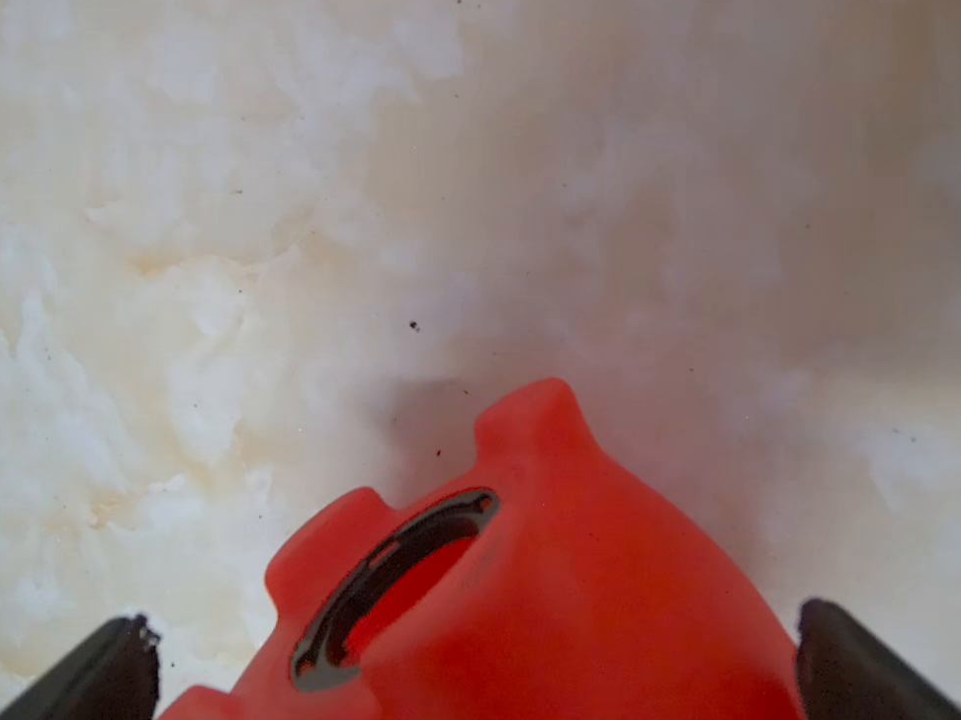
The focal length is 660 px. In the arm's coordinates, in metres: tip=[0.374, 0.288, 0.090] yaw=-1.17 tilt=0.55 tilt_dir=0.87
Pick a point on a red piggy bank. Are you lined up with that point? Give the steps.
Red piggy bank: pixel (512, 704)
Where the gripper would land: (556, 493)
Error right in the picture ≈ 0.008 m (measured parallel to the ground, though from here the point appears left of the landing spot)
Error up in the picture ≈ 0.001 m
Picture right, in the arm's axes = (cos(yaw), sin(yaw)) = (cos(-1.17), sin(-1.17)) = (0.390, -0.921)
Picture up, in the arm's axes = (-sin(yaw), cos(yaw)) = (0.921, 0.390)
Move = error right × picture right + error up × picture up = 0.008 × (0.390, -0.921) + 0.001 × (0.921, 0.390) = (0.004, -0.007) m
Goal = tip + move = (0.374, 0.288) + (0.004, -0.007) = (0.378, 0.281) m
Length of the move = √(0.004² + (-0.007)²) = 0.008 m
Lined up (within 0.02 m)? 0.008 < 0.02, so yes
